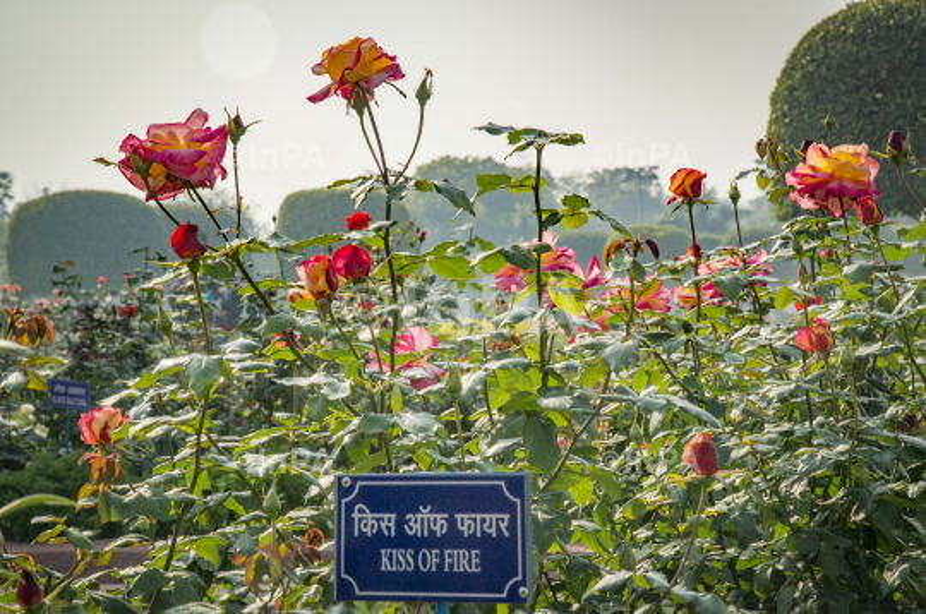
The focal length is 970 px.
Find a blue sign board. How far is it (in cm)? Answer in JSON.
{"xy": [432, 537], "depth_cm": 100.1}
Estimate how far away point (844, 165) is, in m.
1.44
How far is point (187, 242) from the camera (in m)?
1.11
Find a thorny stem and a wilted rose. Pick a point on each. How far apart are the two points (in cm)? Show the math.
Thorny stem: pixel (384, 237), depth: about 118.0 cm
Wilted rose: pixel (177, 156), depth: about 110.5 cm
Difference across the image: about 24.6 cm
Depth difference = 118.0 - 110.5 = 7.5 cm
Total distance = sqrt(difference across the image^2 + depth difference^2) = sqrt(24.6^2 + 7.5^2) = 25.7 cm
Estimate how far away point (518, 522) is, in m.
0.98
